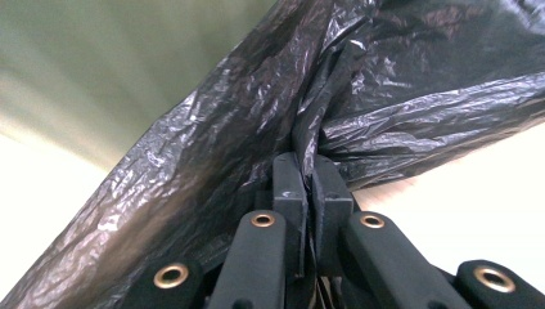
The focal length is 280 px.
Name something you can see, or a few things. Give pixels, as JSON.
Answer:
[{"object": "black bag", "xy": [270, 148]}, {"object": "bin wall", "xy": [116, 58]}]

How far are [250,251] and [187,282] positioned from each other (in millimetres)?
14

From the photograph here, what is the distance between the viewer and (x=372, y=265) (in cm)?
5.7

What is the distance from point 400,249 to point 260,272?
0.100 ft

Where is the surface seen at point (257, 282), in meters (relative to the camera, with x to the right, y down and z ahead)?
(-0.003, 0.024, 0.052)

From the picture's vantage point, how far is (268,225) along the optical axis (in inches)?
2.69

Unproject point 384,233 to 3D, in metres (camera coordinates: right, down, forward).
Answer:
(0.026, 0.019, 0.065)

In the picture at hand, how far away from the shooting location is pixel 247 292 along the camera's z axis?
0.161 ft

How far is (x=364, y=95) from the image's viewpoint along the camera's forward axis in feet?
0.414

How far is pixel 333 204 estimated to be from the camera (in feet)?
0.248

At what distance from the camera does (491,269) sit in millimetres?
56

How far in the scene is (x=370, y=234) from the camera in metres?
0.065

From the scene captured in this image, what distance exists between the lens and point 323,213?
77 millimetres

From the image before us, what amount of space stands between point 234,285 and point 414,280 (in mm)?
33
